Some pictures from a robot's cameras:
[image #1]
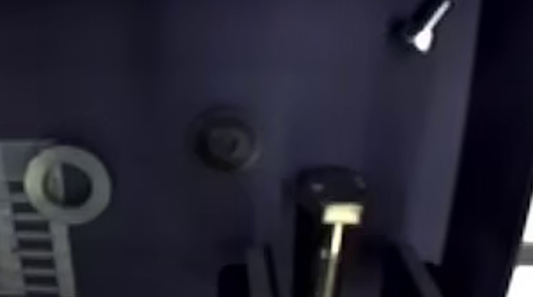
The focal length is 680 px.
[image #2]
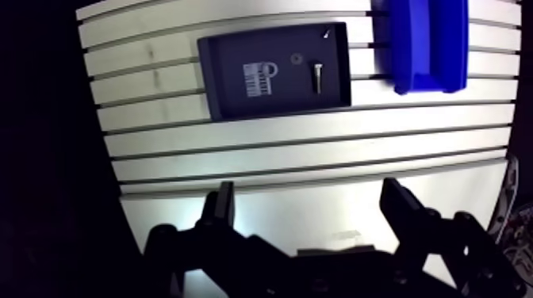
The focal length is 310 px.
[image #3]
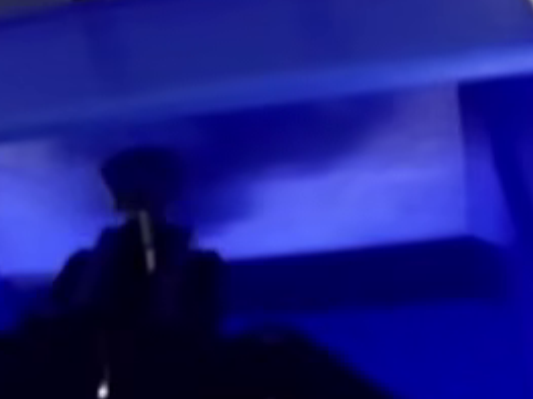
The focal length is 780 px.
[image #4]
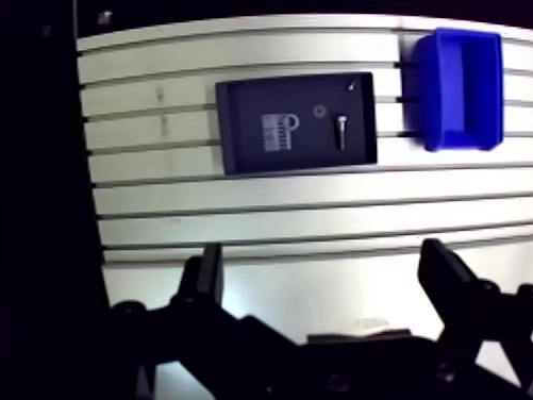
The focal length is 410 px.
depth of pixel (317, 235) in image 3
19.5 cm
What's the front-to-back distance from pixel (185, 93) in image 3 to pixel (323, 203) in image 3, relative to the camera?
9.3 cm
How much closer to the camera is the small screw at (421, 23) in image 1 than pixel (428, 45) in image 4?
33.9 cm
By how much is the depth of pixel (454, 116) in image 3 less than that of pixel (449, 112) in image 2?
28.2 cm
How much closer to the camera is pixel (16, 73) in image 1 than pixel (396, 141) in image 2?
32.4 cm
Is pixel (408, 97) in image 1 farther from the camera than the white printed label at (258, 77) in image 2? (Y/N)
N
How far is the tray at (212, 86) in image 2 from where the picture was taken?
42.6 cm
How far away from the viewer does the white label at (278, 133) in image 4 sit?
55.5 cm
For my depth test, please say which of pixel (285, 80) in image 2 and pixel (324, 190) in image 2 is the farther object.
Pixel (324, 190) in image 2
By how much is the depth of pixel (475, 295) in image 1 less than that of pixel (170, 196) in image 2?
35.5 cm
